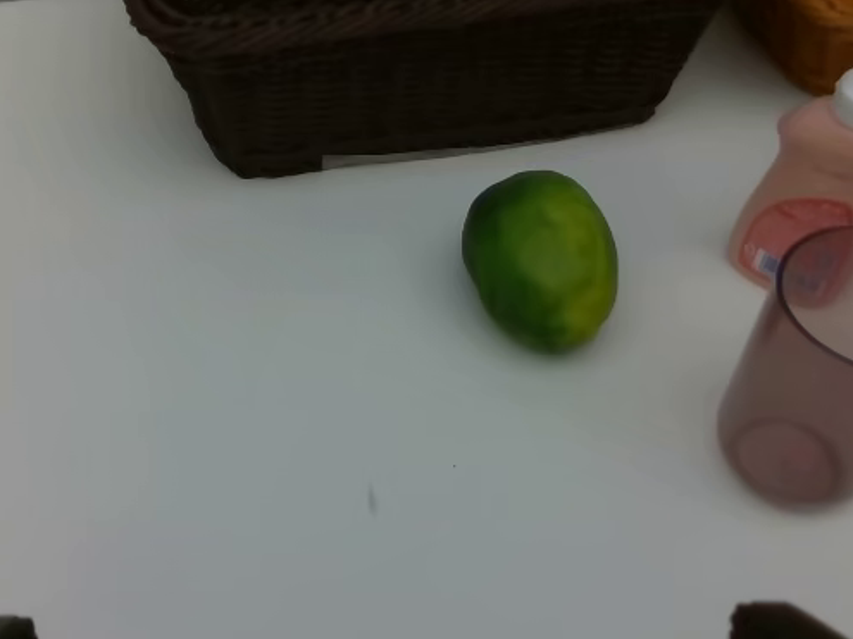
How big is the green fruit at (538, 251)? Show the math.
Physical size: about 7.8 cm
Edge pixels: (503, 181), (583, 341)
Size in pixels = sqrt((583 - 503)^2 + (341 - 181)^2) = 179 px
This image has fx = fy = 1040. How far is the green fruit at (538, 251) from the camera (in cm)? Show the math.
Distance from the camera = focal length * physical size / size in pixels = 1040 * 7.8 / 179 = 45.3 cm
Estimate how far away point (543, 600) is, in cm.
39.8
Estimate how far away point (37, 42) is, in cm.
59.8
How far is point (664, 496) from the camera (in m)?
0.428
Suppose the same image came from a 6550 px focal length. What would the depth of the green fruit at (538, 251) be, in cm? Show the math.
Distance from the camera = focal length * physical size / size in pixels = 6550 * 7.8 / 179 = 285.4 cm
